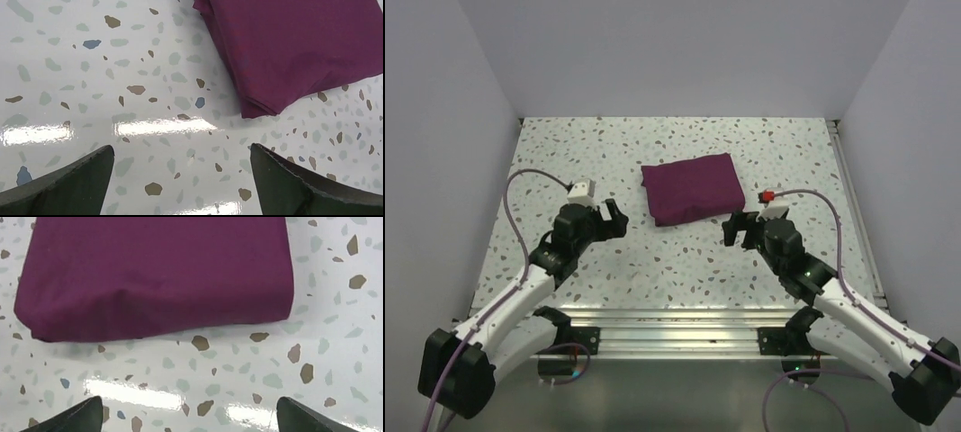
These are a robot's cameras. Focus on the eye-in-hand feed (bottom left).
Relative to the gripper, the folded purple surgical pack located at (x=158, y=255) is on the left.
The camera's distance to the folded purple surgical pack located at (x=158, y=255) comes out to 292mm.
